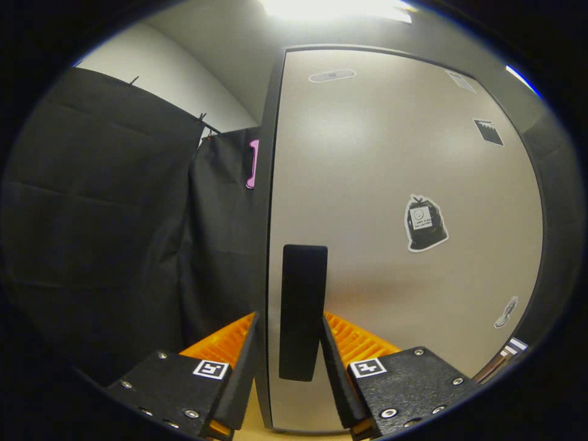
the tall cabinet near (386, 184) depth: 16.0 cm.
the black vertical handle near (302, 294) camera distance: 13.5 cm.
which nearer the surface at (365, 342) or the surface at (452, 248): The surface at (365, 342).
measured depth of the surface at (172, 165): 91.7 cm.
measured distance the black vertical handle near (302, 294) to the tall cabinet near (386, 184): 12.9 cm.
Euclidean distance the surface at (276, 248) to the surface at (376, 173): 12.1 cm.
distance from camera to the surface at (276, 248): 17.4 cm.
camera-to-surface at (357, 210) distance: 16.4 cm.
